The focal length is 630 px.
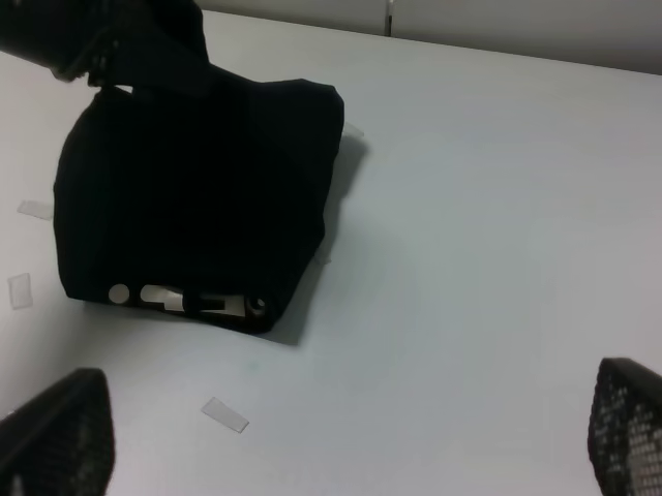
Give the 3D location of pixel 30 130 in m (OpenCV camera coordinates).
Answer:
(-0.271, -0.106, 0.570)

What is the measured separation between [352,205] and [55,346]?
0.245m

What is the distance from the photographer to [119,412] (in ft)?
1.309

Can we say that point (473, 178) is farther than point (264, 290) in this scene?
Yes

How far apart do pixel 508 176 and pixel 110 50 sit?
35.1cm

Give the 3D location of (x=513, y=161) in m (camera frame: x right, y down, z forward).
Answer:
(0.159, -0.077, 0.559)

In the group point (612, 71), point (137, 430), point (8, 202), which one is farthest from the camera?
point (612, 71)

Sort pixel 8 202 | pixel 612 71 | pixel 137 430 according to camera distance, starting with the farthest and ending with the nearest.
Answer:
pixel 612 71 → pixel 8 202 → pixel 137 430

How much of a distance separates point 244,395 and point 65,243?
0.170 meters

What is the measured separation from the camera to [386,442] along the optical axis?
0.390 metres

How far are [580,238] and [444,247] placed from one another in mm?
110

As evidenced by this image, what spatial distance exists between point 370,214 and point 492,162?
0.127 metres

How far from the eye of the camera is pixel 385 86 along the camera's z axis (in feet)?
2.056

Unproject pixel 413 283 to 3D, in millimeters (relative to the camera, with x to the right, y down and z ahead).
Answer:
(60, 26, 470)

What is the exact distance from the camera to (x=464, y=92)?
2.045ft

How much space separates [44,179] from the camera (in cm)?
53.1

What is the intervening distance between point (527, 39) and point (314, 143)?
0.309 m

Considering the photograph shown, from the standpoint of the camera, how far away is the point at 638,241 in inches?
19.78

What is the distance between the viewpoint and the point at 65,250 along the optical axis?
0.449 metres

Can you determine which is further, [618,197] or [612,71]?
[612,71]

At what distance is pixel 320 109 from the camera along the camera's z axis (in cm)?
51.2

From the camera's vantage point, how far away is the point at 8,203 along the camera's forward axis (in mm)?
512

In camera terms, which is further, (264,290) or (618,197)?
(618,197)
